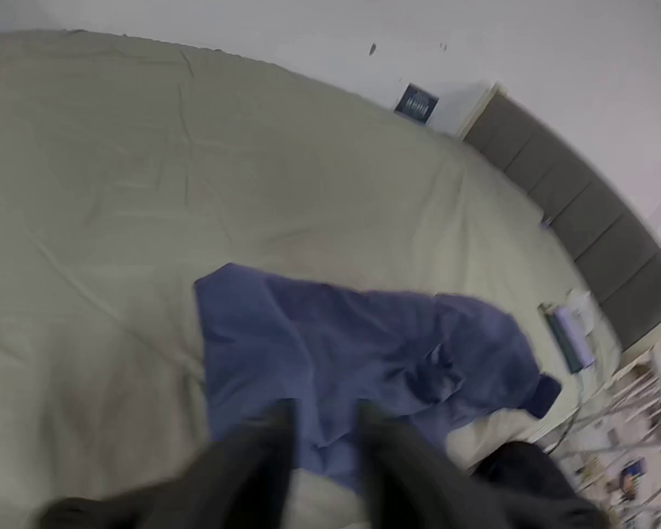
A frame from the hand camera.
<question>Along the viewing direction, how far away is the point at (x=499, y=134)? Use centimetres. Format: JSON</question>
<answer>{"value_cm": 112.5}</answer>
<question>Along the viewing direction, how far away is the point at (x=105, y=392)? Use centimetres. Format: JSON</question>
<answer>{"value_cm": 16.3}</answer>
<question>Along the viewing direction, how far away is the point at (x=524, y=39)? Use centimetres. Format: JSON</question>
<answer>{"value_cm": 102.0}</answer>
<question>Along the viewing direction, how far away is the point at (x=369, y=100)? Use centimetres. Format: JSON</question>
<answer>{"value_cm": 106.2}</answer>
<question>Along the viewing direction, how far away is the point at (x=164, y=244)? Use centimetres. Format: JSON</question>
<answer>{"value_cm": 26.1}</answer>
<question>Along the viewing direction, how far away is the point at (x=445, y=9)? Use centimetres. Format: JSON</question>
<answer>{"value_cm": 91.3}</answer>
